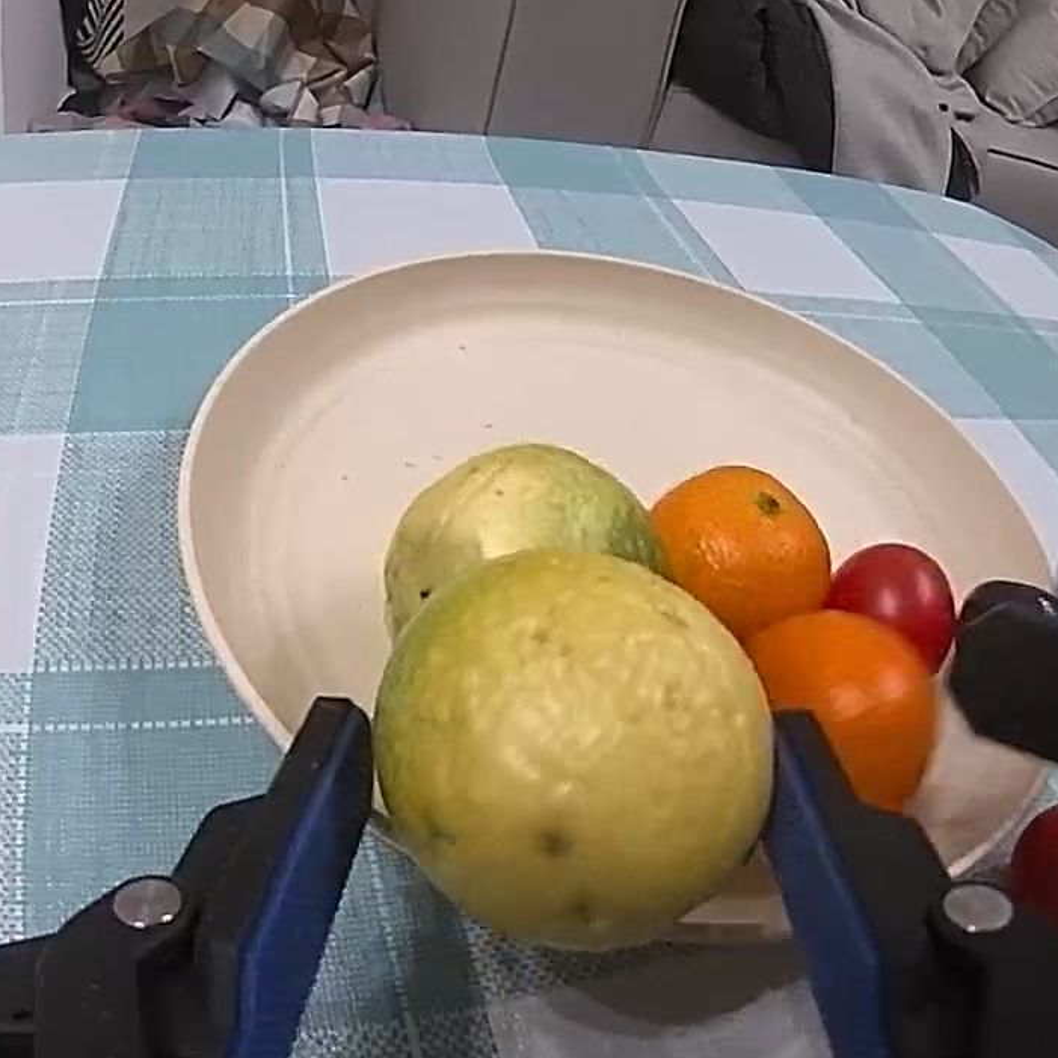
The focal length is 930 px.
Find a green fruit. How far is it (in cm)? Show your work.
Pixel: (515, 506)
Opposite edges: (383, 559), (634, 496)
Apparent size = √((634 − 383)² + (559 − 496)²) = 259 px
Actual size ≈ 4.3 cm
Depth = focal length × actual size ÷ apparent size = 930 × 4.3 ÷ 259 = 15.4 cm
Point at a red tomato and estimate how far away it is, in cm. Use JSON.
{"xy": [892, 596], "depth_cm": 17.9}
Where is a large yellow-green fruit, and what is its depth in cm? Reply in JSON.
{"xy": [575, 853], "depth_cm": 9.0}
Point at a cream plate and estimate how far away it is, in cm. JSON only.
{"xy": [590, 279], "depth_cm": 26.5}
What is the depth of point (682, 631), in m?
0.105
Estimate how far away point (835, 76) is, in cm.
91.8
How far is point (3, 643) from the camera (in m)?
0.159
